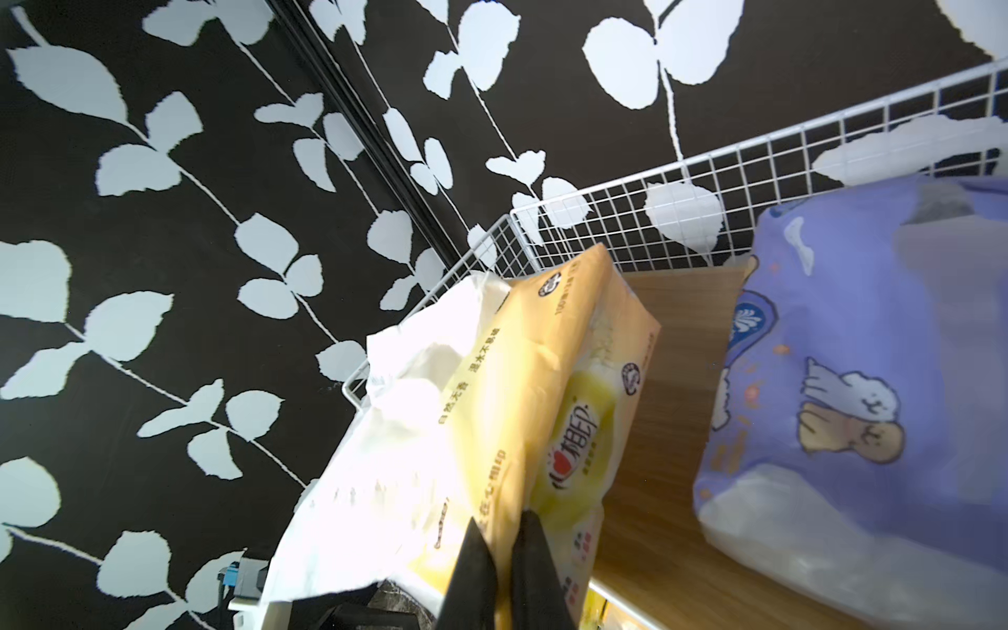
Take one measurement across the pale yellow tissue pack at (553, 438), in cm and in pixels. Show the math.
Physical size ≈ 5.5 cm
Edge pixels: (443, 408), (621, 457)
Apparent size = sqrt((621 - 443)^2 + (457 - 408)^2) = 185 px
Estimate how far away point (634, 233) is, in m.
0.47
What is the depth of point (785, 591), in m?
0.11
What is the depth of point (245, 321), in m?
0.58
